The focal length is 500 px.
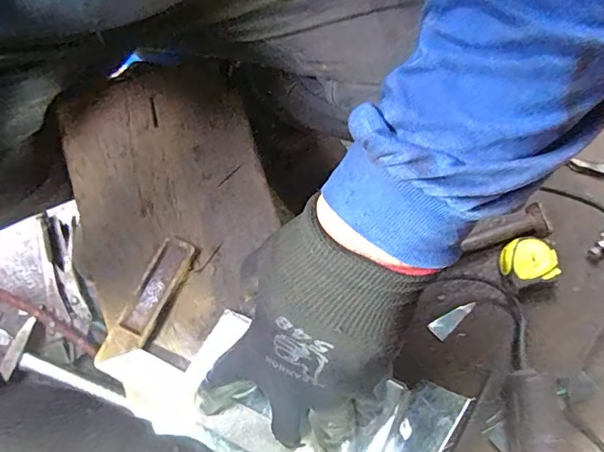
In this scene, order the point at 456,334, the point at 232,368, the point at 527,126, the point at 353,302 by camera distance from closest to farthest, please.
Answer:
1. the point at 527,126
2. the point at 353,302
3. the point at 232,368
4. the point at 456,334

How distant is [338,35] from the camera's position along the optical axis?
330 mm

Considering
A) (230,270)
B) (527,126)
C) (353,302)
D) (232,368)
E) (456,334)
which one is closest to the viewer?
(527,126)

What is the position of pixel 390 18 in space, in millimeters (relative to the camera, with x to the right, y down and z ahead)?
(54, -126, 303)

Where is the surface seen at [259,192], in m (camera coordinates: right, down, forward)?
(-0.036, -0.028, 0.416)

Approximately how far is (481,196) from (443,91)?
0.05 meters

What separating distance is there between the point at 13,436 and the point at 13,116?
29.5 centimetres

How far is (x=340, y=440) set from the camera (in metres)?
0.33

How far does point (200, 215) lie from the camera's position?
41.1cm

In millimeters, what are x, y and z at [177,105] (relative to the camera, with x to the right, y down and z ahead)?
(-109, -105, 437)

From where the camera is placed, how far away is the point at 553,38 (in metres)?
0.19

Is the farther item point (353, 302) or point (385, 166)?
point (353, 302)

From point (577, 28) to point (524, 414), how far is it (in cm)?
52.1

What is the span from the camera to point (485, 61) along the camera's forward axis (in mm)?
199

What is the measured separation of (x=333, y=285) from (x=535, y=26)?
0.14 m

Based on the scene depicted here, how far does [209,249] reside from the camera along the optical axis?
0.40 metres

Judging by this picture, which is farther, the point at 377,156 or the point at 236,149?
the point at 236,149

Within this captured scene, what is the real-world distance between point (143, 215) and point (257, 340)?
0.17 metres

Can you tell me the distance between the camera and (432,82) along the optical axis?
213 mm

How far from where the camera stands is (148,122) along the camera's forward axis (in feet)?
1.43

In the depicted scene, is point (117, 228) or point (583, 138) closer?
point (583, 138)

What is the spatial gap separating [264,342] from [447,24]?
0.20 m

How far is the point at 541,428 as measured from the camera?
0.57m
